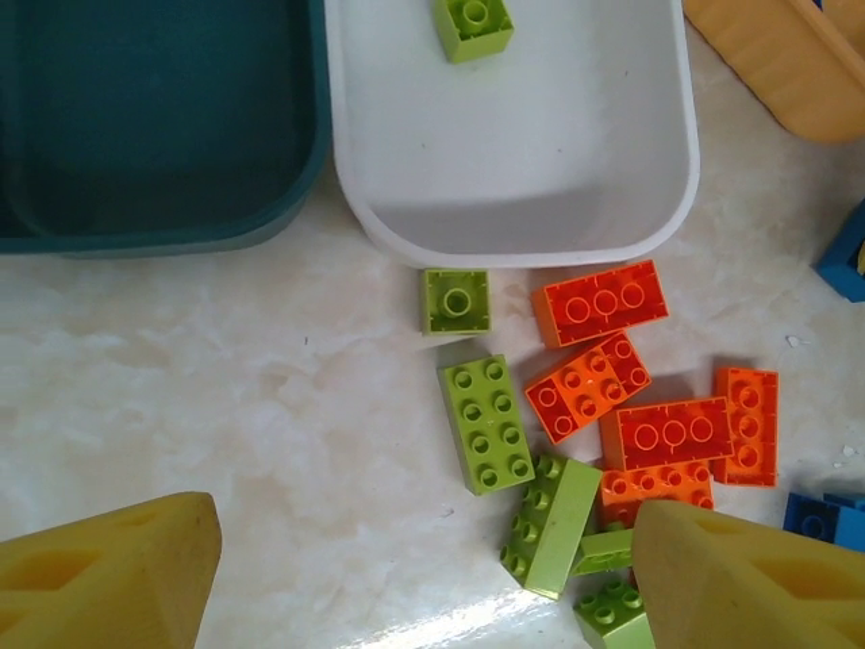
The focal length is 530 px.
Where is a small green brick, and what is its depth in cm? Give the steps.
Pixel: (479, 391)
Edges: (471, 363), (503, 489)
Size in the image = √((503 - 471)² + (489 - 363)²) = 130 px
Actual size ≈ 6.2 cm
Distance = focal length · actual size / size in the image = 530 · 6.2 / 130 = 25.3 cm
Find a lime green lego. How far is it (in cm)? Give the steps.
Pixel: (548, 526)
Edges: (526, 588), (572, 460)
Size in the image = √((572 - 526)² + (588 - 460)²) = 136 px
Actual size ≈ 6.2 cm
Distance = focal length · actual size / size in the image = 530 · 6.2 / 136 = 24.2 cm
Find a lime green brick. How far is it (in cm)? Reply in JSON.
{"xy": [611, 615], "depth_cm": 25.1}
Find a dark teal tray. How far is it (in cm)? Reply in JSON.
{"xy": [166, 122], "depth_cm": 26.3}
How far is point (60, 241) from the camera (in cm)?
19.1
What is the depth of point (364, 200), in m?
0.211
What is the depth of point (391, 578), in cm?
26.3
